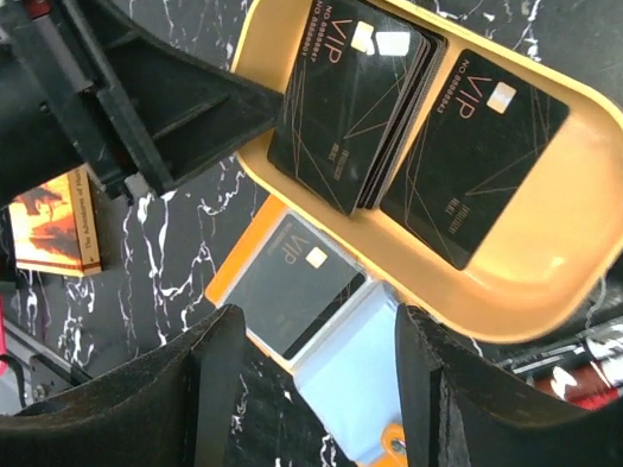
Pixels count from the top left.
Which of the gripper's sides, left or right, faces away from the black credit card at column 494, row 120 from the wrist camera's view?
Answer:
left
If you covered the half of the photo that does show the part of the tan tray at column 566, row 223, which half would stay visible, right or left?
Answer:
left
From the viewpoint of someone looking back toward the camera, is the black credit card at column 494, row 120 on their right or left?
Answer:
left
